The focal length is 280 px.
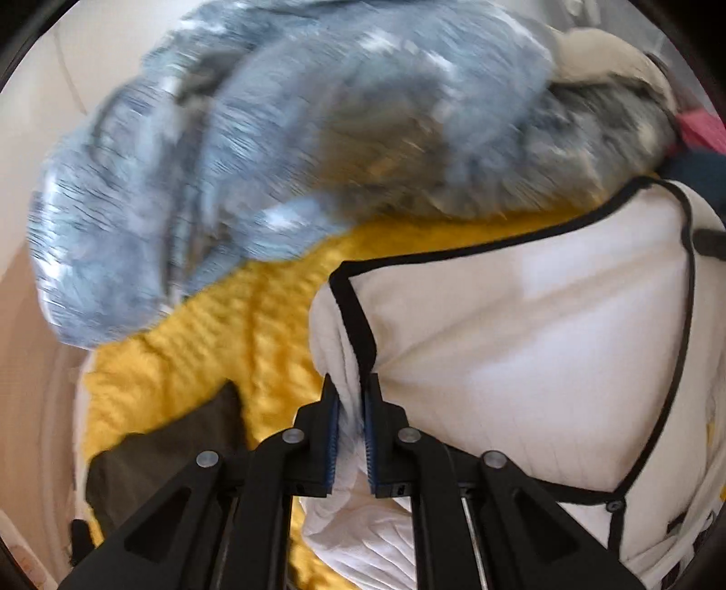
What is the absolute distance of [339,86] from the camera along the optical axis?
0.420 ft

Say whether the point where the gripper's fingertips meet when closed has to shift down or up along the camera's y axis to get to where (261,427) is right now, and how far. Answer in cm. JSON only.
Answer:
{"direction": "down", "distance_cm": 6.5}

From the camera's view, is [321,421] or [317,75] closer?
[321,421]

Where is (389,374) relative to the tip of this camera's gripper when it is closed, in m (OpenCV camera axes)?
(0.018, -0.005, 0.000)

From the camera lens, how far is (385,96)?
0.138m

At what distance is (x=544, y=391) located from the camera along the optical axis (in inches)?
4.23

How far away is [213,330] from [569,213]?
0.455m

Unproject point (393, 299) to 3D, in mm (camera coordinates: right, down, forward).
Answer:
(22, -6, 148)

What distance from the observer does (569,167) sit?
18.7 centimetres

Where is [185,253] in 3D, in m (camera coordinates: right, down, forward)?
(-0.125, -0.044, 0.178)

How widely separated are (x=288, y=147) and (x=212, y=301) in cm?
27.1

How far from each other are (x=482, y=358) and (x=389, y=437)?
7.1cm

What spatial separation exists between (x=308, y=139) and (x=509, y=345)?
0.166 m

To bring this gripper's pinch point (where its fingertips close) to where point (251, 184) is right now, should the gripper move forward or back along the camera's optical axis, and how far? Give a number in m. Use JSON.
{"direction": "forward", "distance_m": 0.037}

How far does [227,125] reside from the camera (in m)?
0.134

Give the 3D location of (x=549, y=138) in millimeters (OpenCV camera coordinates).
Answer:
(205, -180, 193)

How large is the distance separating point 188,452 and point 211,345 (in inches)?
5.56

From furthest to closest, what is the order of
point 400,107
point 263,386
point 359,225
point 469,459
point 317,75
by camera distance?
point 359,225, point 263,386, point 400,107, point 317,75, point 469,459

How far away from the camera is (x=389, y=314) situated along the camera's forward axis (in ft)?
0.470

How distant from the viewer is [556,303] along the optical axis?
0.132 meters

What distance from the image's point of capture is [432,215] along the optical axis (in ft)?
0.921

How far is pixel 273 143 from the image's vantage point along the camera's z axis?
146 mm

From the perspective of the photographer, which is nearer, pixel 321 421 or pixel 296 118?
pixel 321 421

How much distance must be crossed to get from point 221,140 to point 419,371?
0.181 meters

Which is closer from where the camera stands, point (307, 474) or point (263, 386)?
point (307, 474)

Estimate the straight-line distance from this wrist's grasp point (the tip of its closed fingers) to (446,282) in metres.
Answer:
0.076

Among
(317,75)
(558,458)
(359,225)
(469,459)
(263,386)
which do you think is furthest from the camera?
(359,225)
